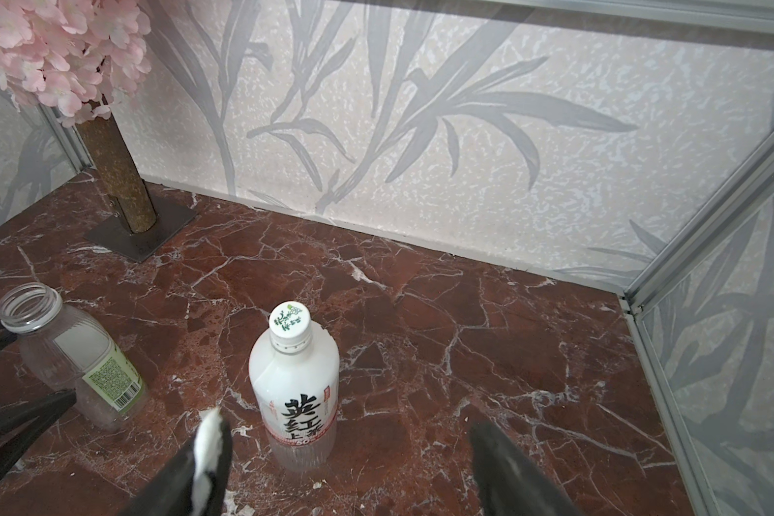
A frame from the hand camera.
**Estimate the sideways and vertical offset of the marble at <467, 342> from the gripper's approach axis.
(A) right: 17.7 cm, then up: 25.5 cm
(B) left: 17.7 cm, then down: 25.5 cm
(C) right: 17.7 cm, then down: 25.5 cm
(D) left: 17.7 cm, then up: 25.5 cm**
C

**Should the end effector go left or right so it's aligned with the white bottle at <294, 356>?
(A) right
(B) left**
B

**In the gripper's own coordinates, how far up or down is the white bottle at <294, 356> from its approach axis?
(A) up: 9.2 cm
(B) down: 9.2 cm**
B

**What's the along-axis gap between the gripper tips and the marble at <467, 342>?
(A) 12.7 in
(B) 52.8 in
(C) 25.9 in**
A

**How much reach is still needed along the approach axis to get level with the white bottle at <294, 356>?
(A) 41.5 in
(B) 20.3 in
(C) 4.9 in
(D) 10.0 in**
C

